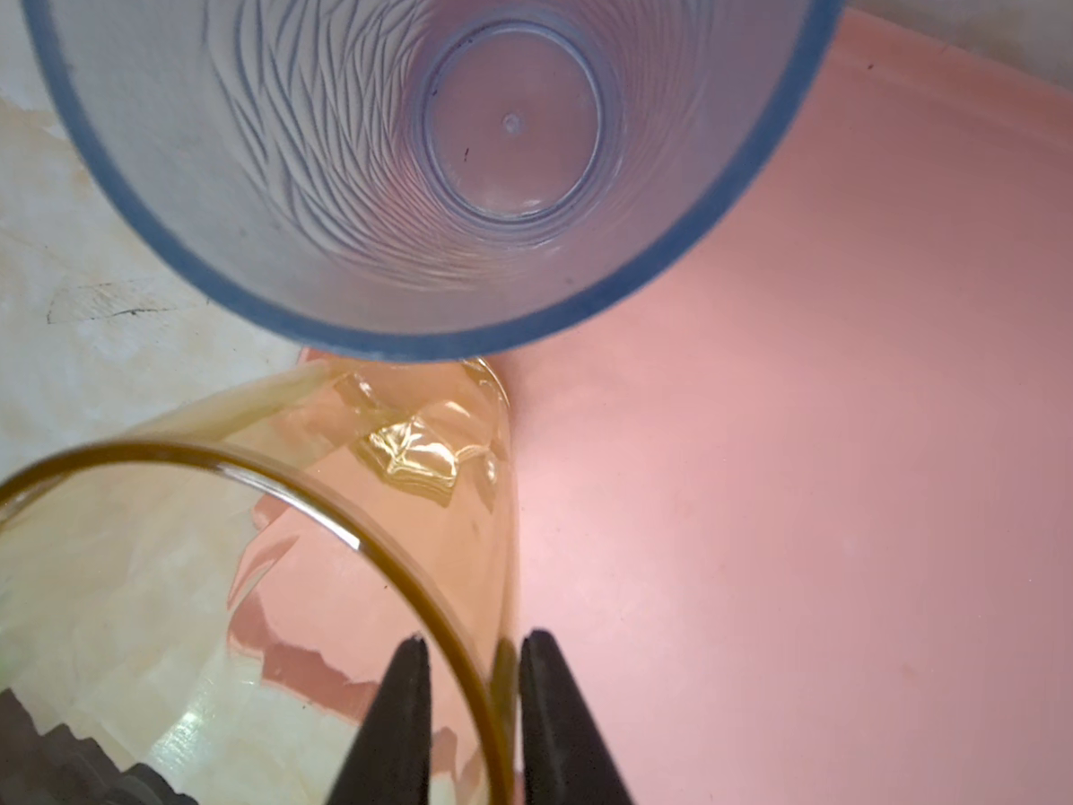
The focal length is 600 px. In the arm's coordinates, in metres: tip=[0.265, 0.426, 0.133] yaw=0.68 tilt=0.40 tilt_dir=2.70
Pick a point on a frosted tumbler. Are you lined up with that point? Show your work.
Frosted tumbler: pixel (529, 77)
Going straight down, the gripper lands at: (467, 667)
Offset right in the picture: about 0.000 m
Offset up in the picture: about 0.112 m
Picture right, in the arm's axes = (cos(yaw), sin(yaw)) = (cos(0.68), sin(0.68)) = (0.778, 0.629)
Picture up, in the arm's axes = (-sin(yaw), cos(yaw)) = (-0.629, 0.778)
Move = offset right * picture right + offset up * picture up = 0.000 * (0.778, 0.629) + 0.112 * (-0.629, 0.778) = (-0.070, 0.087) m
Target = tip + move = (0.265, 0.426) + (-0.070, 0.087) = (0.195, 0.513) m
Length of the move = sqrt((-0.070)^2 + 0.087^2) = 0.112 m
Lined up (within 0.02 m)? 0.112 >= 0.02, so no
